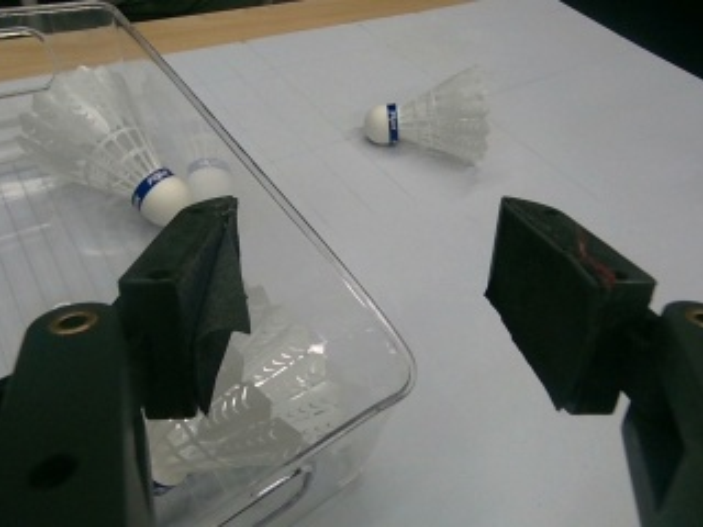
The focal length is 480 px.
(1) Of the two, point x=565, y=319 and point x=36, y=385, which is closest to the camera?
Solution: The nearer one is point x=36, y=385.
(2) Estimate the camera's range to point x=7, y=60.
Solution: Roughly 363 mm from the viewpoint.
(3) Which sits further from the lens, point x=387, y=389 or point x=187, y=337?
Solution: Point x=387, y=389 is further away.
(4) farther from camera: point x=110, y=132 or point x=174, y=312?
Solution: Point x=110, y=132, it's more distant.
